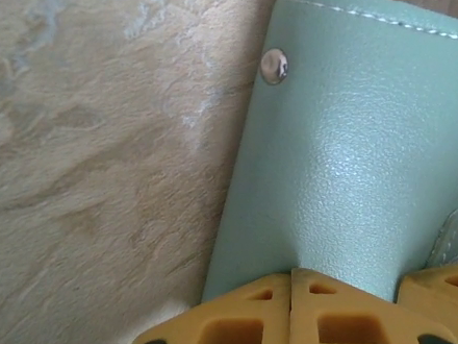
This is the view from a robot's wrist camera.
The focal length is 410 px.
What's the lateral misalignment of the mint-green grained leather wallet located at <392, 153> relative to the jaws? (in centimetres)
right 2.2 centimetres

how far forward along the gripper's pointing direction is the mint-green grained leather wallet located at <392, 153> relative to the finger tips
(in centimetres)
0.6 centimetres

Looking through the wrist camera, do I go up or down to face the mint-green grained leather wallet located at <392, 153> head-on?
up

